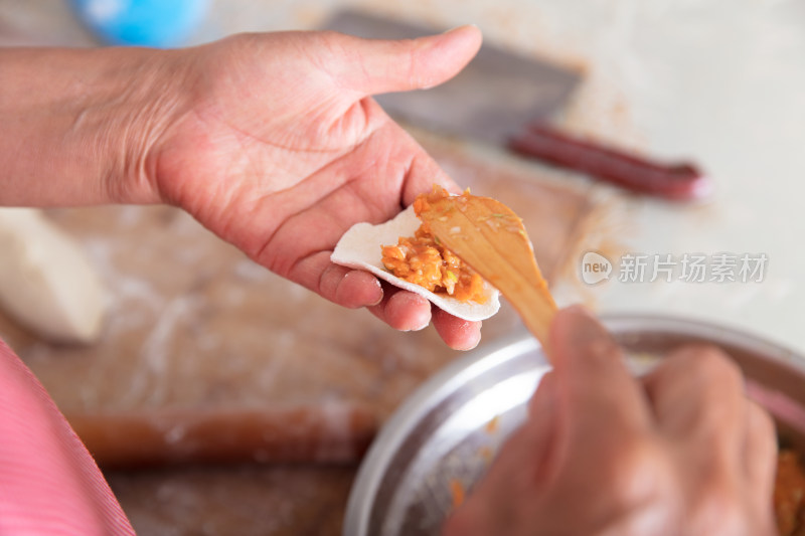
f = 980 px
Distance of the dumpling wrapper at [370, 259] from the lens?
444 mm

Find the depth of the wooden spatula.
427 mm

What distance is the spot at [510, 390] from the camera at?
520 mm

